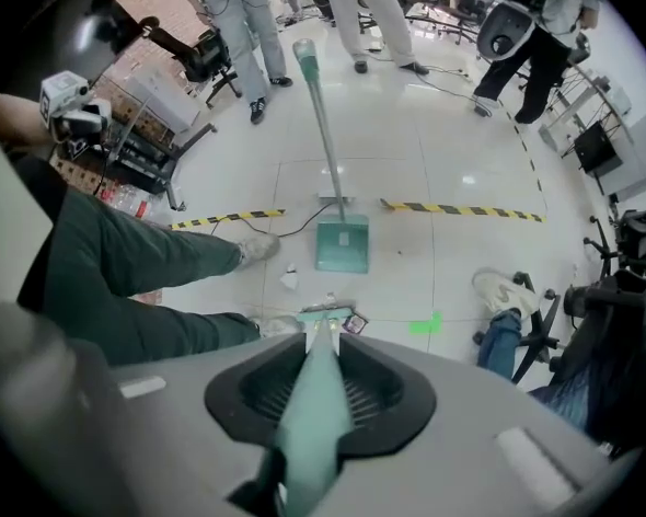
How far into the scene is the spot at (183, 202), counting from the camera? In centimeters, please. 99.3 cm
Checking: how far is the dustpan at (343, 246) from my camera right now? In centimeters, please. 73.7 cm
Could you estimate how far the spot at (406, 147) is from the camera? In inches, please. 29.1 in
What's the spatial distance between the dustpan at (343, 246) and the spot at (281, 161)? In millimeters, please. 628 mm
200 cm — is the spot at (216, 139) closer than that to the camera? yes
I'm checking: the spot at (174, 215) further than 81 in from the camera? no
